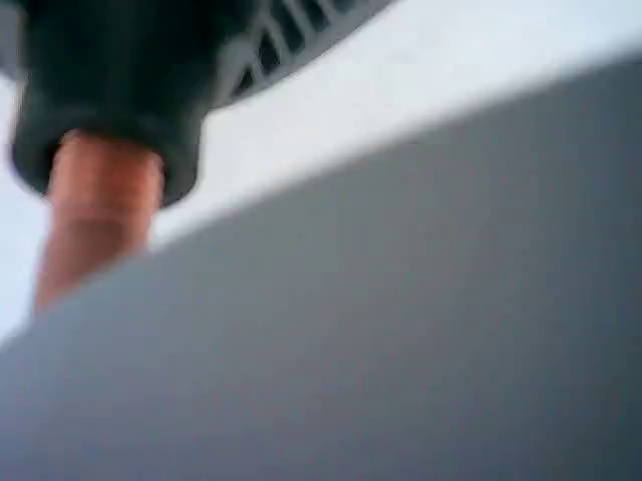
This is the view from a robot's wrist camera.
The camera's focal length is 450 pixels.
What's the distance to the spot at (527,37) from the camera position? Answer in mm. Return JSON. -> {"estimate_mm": 394}
